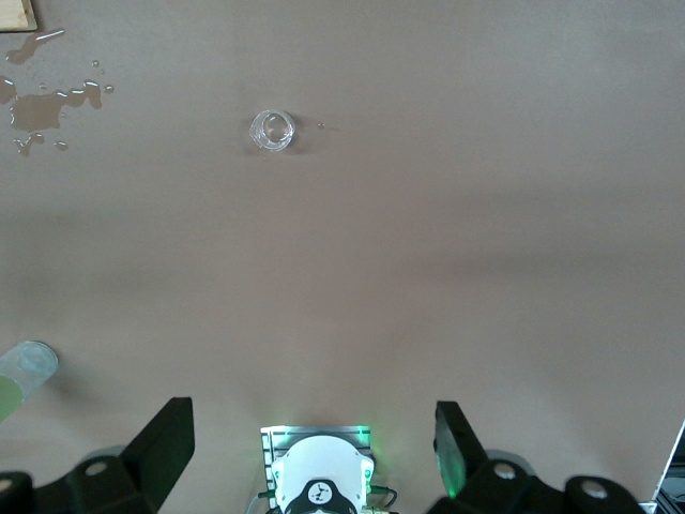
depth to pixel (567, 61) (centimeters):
53.0
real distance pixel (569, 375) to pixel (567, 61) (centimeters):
50.5
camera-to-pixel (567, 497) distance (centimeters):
9.8
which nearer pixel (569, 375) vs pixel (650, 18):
pixel (650, 18)
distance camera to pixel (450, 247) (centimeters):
62.4
